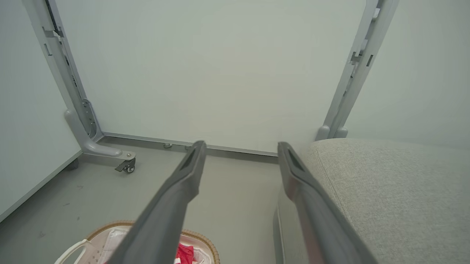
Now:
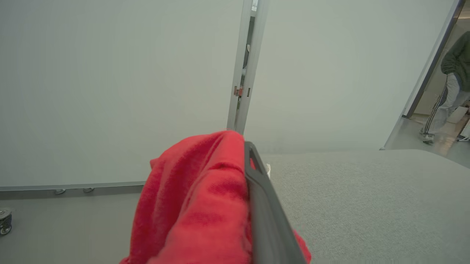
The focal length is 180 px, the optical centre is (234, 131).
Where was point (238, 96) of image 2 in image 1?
[354, 65]
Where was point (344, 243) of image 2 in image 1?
out of view
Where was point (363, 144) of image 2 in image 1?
out of view
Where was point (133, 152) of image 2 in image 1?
[231, 119]
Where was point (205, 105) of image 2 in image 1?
[311, 75]
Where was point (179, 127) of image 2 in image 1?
[278, 98]
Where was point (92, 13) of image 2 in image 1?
out of view
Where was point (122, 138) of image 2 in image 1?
[223, 104]
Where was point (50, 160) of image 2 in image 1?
[164, 118]
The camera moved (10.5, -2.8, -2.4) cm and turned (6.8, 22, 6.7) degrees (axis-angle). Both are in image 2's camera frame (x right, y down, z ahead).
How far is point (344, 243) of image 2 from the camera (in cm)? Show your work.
Match in image 1: out of view, so can't triangulate
Depth ≈ 27.8 cm
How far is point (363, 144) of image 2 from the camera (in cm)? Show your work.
Match in image 1: out of view, so can't triangulate
Depth ≈ 103.3 cm
